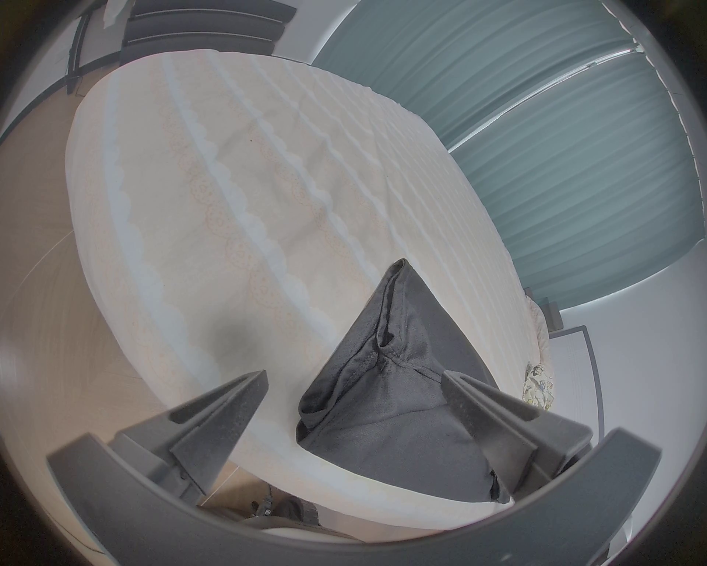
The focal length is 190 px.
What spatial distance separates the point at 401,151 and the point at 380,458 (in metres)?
0.53

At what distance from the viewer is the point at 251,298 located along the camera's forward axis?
0.365 ft

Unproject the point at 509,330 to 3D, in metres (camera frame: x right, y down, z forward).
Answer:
(0.501, 0.153, 0.501)

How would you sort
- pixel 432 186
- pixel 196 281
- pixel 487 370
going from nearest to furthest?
pixel 196 281, pixel 487 370, pixel 432 186

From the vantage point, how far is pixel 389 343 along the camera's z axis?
157 millimetres

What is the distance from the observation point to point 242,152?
0.14 meters

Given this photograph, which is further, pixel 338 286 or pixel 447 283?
pixel 447 283

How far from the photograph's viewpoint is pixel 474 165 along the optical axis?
116.4 cm

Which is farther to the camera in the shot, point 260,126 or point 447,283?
point 447,283

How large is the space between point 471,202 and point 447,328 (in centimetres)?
78.9

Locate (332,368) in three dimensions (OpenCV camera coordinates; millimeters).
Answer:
(-15, 61, 129)

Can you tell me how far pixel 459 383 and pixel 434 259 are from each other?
0.24 m

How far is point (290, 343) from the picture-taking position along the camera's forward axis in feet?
0.39

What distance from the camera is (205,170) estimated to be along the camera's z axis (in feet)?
0.36

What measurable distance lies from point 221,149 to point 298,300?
0.15m

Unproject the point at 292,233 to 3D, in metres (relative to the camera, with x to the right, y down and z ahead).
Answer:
(-0.048, -0.039, 0.145)

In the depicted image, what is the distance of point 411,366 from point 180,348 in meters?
0.17

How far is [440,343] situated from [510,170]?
161.3 cm

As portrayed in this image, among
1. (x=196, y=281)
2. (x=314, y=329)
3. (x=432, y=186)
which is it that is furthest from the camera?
(x=432, y=186)

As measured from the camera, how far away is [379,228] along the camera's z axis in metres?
0.22

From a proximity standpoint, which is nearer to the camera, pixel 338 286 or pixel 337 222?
pixel 338 286

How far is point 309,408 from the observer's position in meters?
0.11

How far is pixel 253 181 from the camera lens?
0.14 m
